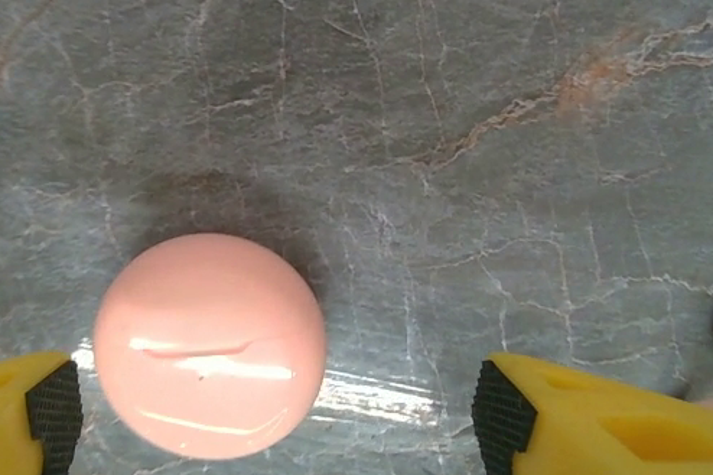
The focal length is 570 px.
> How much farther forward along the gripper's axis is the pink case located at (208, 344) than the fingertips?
Approx. 0.6 in.
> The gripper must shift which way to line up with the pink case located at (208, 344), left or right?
Left, no doubt.
